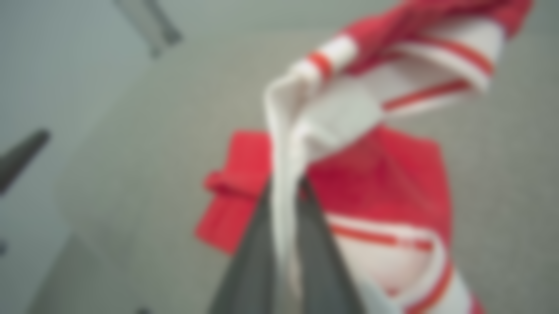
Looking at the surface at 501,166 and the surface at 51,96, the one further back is the surface at 51,96.
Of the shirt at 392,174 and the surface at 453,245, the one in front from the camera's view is the surface at 453,245.
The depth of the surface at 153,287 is 23.4 cm.
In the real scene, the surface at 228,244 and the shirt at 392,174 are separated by 17.1 cm, point to point.
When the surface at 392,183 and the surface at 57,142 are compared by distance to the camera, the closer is the surface at 392,183.
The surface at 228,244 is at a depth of 21.6 cm.
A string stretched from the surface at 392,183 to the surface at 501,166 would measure 9.0 cm.
